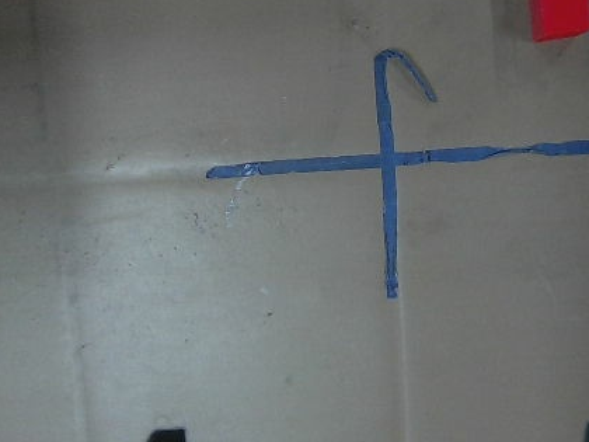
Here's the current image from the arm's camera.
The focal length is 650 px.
pixel (244, 402) observed depth ... 509mm
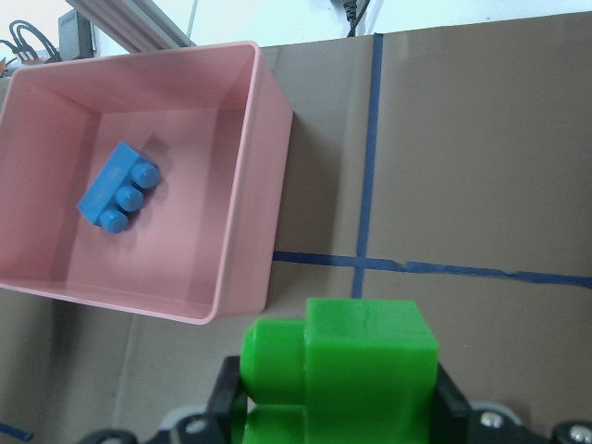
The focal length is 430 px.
pixel (339, 235) observed depth ... 412mm
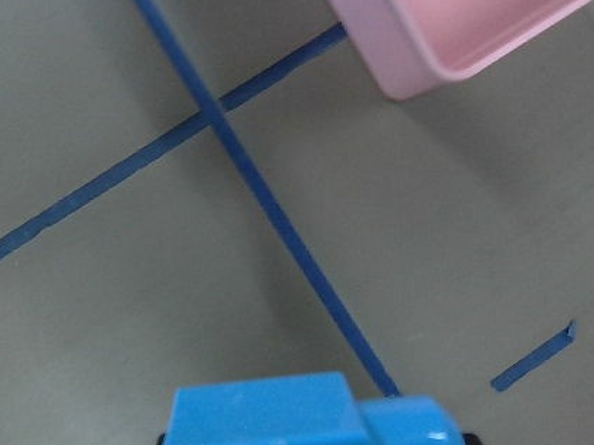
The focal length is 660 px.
pixel (258, 194) observed depth ... 398mm
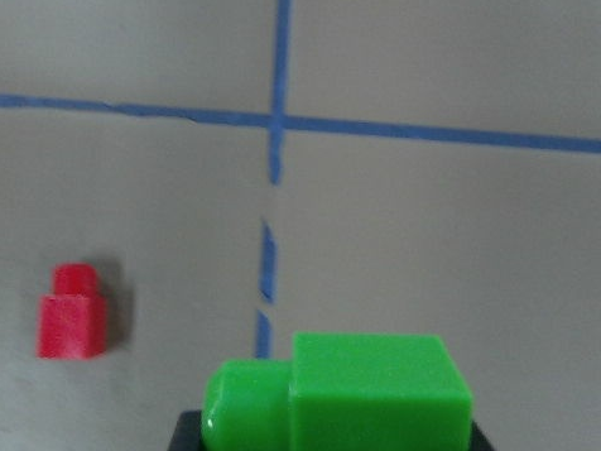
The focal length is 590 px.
pixel (13, 209) observed depth ... 384mm
